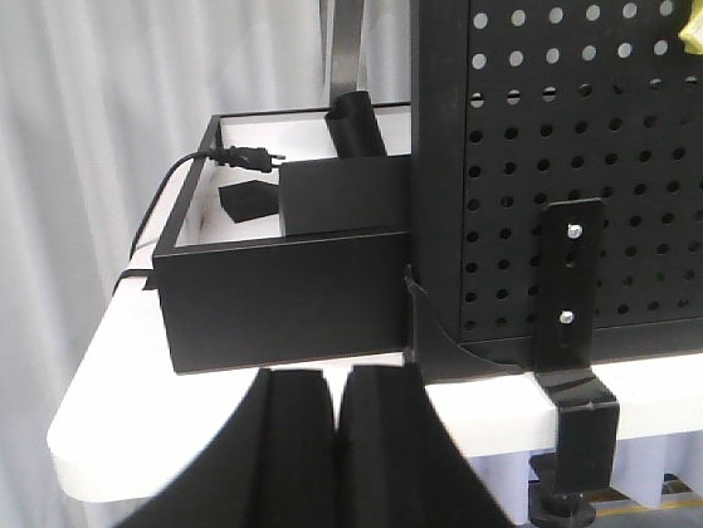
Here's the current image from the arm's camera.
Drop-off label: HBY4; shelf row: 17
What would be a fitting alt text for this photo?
A black open-topped box holding dark items sits on a white tabletop beside a black perforated panel.

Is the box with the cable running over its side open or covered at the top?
Open at the top

Is the dark cylinder at column 354, row 126 further away from the camera than the white table at column 113, row 367? Yes or no?
Yes.

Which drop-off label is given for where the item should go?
The drop-off label given is HBY4.

Which is at a greater distance from the camera, the surface at column 175, row 115 or the surface at column 562, row 18?
The more distant is the surface at column 175, row 115.

is the black clamp bracket at column 571, row 355 closer than 20 centimeters to the camera
Yes or no?
No.

What is the direct line distance between the black clamp bracket at column 571, row 355 and the black open box at column 282, row 272?
Straight line: 15.5 centimeters.

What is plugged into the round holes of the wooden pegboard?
The perforated board is black and looks like metal, not wood; nothing is clearly plugged into its holes.

